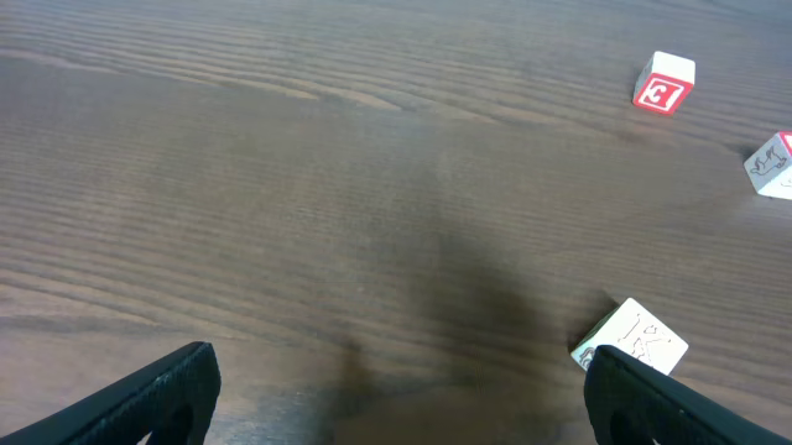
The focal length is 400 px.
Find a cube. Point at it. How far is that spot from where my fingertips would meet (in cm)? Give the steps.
Where the fingertips would meet: at (395, 365), depth ≈ 9.5 cm
Cube: at (769, 162), depth ≈ 25.9 cm
Ahead = object depth - fingertip depth = 25.9 - 9.5 = 16.4 cm
Right of the fingertips ≈ 24.2 cm
Down from the fingertips ≈ -7.3 cm
Total distance = sqrt(ahead^2 + right^2 + down^2) = sqrt(16.4^2 + 24.2^2 + (-7.3)^2) = 30.1 cm
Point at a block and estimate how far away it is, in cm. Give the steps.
Location: (666, 79)
Edge pixels: (656, 112), (673, 55)
Apparent size = sqrt((673 - 656)^2 + (112 - 55)^2) = 59 px
True size ≈ 4.2 cm
Depth = focal length * true size / apparent size = 400 * 4.2 / 59 = 28.5 cm
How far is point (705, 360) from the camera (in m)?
0.200
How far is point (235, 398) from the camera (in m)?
0.180
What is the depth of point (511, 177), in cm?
26.3
